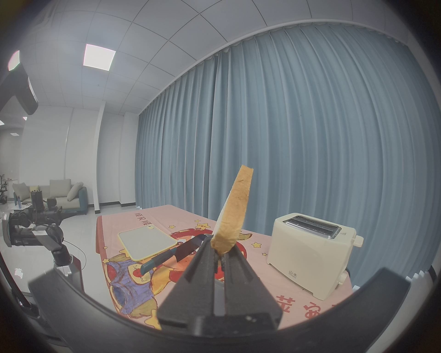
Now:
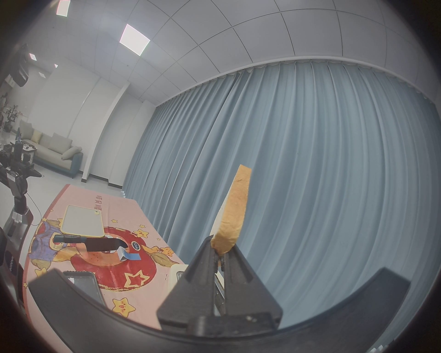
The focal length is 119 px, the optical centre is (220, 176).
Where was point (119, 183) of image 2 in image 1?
[131, 200]
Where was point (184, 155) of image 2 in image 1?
[194, 148]
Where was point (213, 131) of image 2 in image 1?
[216, 117]
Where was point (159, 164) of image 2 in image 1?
[169, 166]
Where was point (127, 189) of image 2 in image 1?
[142, 203]
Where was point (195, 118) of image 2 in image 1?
[190, 111]
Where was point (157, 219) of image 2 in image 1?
hidden
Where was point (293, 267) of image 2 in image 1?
[328, 209]
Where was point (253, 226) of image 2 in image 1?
[285, 187]
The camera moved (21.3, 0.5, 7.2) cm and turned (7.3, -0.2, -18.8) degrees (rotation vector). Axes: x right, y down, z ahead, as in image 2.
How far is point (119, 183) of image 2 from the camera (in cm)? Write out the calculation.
Match in image 1: (131, 200)
Lens distortion: too large to triangulate
Depth by eye: about 288.3 cm
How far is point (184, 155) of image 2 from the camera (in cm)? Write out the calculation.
Match in image 1: (194, 148)
Lens distortion: small
Corrected for the turn = (194, 148) rotated by (-7.3, 0.2, 18.8) degrees = (203, 157)
Parallax in x = 203 - 184 = 19 px
Pixels from centre = 203 - 220 = -17 px
Depth = (focal length * move right - pixels from centre * move ahead) / parallax = (119 * 21.3 - (-17) * 7.2) / 19 = (2534.7 - (-122.4)) / 19 = 2657.1 / 19 = 139.8 cm
